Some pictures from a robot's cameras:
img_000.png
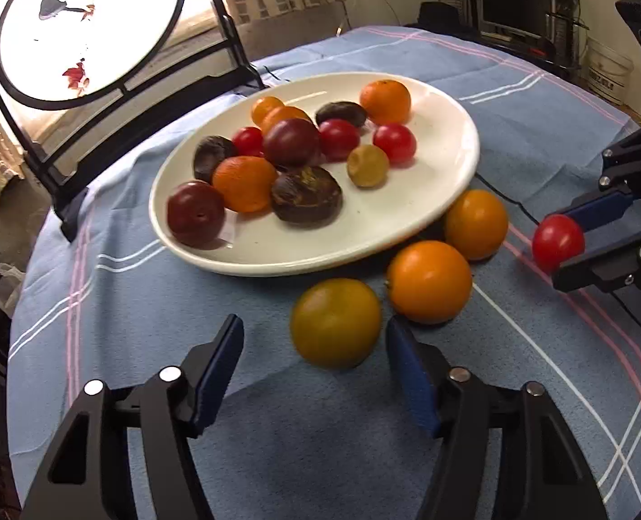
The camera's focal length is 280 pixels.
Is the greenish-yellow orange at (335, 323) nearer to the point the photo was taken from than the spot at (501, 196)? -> yes
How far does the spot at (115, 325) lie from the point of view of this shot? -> 15.2 cm
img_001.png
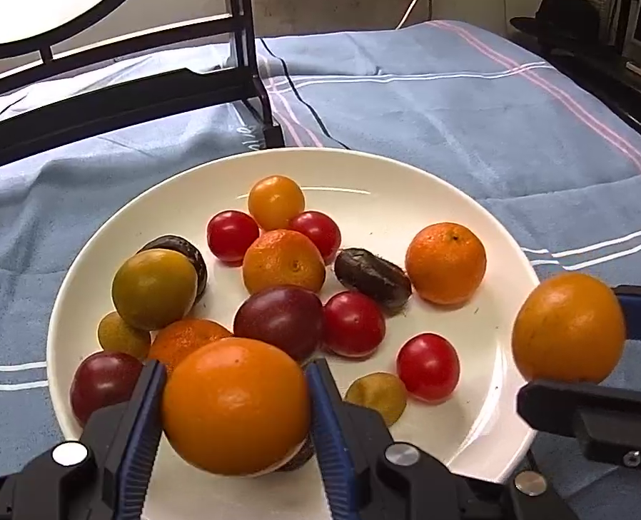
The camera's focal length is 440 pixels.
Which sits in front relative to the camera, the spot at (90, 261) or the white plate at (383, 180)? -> the spot at (90, 261)
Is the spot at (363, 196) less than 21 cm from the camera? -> no
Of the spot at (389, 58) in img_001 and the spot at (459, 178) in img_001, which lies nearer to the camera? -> the spot at (459, 178) in img_001
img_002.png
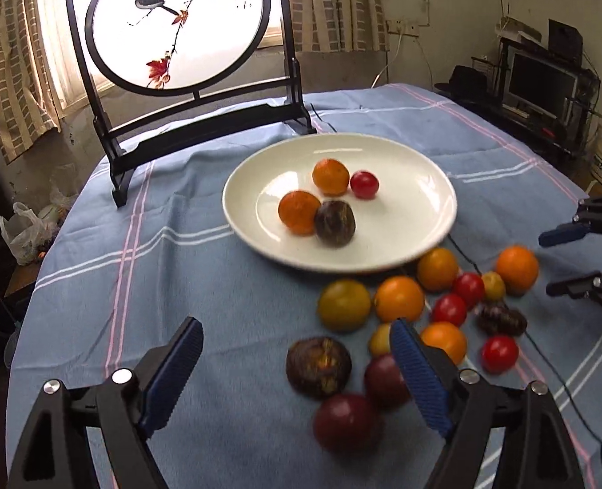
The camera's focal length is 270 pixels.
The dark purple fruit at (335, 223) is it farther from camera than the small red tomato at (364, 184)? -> no
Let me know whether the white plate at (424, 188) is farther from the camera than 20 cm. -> yes
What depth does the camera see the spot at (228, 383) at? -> 17.1 cm
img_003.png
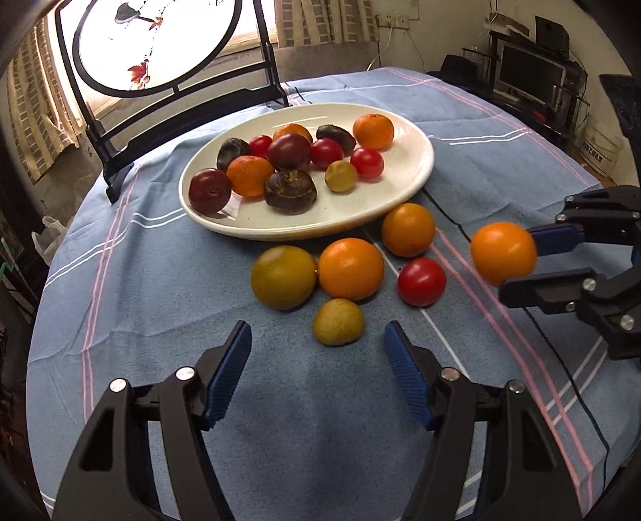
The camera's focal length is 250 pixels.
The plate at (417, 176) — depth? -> 18.0 cm
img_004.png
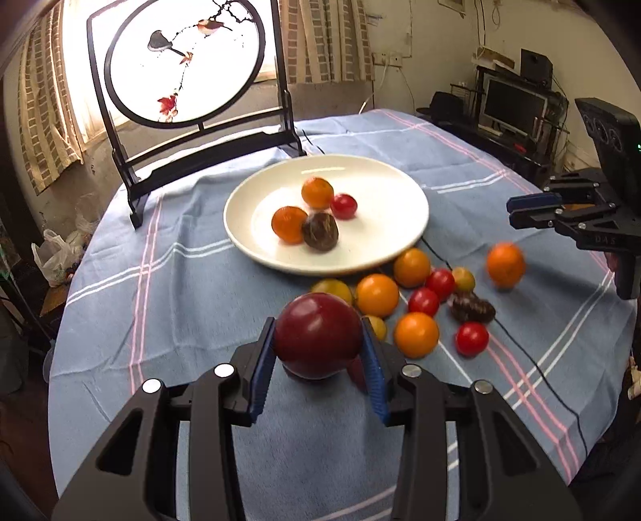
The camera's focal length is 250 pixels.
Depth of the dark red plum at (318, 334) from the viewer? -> 9.6 cm
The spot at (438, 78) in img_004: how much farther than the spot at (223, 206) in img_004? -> 68.3 cm
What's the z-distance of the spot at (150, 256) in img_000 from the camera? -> 19.4 cm
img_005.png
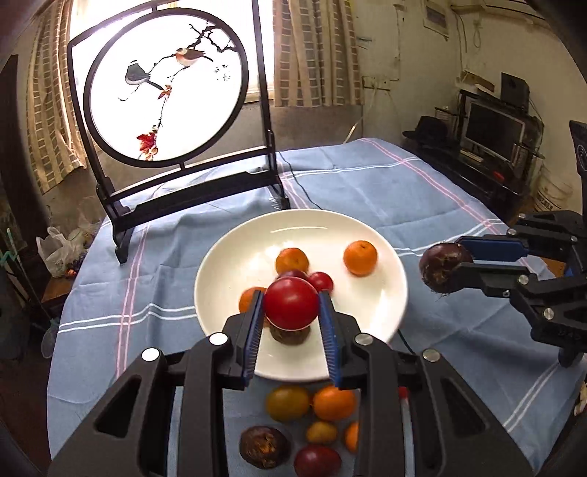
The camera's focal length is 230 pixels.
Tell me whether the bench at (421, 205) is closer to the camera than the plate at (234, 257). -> no
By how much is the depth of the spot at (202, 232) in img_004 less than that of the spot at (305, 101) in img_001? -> 11.5 cm
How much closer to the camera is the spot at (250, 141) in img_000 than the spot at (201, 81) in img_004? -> 10.4 cm
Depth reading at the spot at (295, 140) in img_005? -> 109.4 cm
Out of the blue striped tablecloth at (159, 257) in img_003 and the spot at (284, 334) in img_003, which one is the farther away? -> the blue striped tablecloth at (159, 257) in img_003
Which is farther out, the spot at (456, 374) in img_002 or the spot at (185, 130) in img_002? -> the spot at (185, 130) in img_002
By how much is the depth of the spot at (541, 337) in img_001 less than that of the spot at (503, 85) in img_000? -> 15.0 cm
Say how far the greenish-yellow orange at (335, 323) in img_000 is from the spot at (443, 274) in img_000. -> 4.7 cm
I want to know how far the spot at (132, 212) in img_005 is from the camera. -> 37.4 cm
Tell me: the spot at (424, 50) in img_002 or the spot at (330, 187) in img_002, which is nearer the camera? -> the spot at (330, 187) in img_002
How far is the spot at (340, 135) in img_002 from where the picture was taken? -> 37.4 cm
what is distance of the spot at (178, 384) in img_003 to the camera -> 6.5 cm
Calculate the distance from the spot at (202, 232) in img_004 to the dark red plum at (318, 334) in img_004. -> 28.3 cm
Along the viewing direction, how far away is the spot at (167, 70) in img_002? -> 32.8 cm
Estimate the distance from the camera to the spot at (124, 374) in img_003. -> 12.5 cm
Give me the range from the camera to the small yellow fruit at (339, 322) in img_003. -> 12.3 cm
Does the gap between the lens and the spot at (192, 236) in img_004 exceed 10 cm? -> yes
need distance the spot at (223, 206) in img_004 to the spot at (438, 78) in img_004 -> 152.8 cm
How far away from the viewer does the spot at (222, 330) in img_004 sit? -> 20.9 cm
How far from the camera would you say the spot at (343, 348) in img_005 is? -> 7.5 cm
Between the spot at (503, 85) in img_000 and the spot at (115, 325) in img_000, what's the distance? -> 49.3 cm
